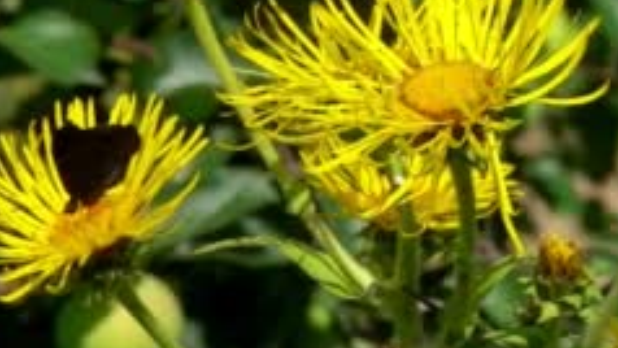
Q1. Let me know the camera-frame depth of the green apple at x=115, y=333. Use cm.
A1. It's about 105.6 cm away.

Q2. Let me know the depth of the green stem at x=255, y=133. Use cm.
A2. It's about 71.8 cm away.

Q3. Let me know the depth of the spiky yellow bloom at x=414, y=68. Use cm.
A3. It's about 68.6 cm away.

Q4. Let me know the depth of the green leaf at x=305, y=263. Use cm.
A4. It's about 73.1 cm away.

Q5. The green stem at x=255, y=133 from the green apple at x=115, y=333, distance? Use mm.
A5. About 358 mm apart.

